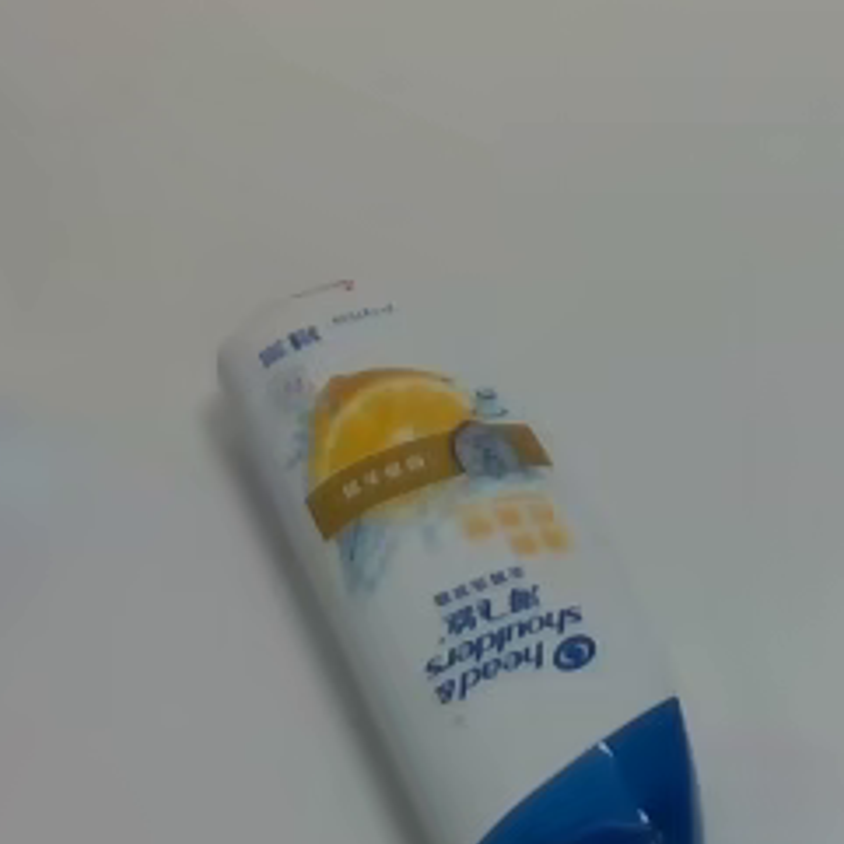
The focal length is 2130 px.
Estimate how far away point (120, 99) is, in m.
0.560
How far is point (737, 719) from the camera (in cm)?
43.9
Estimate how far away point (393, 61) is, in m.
0.564
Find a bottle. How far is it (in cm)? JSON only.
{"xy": [506, 663], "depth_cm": 40.4}
